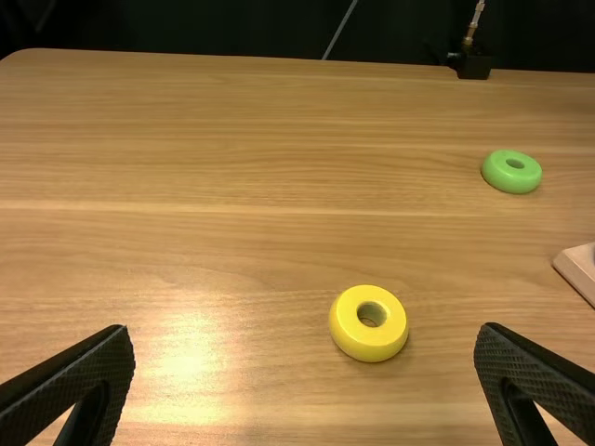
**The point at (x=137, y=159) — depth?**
35.5 cm

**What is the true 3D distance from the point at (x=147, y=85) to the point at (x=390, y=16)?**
38.5 cm

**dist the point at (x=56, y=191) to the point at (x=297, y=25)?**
43.6 cm

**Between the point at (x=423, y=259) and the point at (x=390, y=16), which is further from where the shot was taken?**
the point at (x=390, y=16)

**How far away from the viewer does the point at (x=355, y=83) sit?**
51.0 cm

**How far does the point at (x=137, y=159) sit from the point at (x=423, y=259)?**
28.0 cm

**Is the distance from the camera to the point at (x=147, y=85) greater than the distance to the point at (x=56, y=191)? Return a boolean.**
true

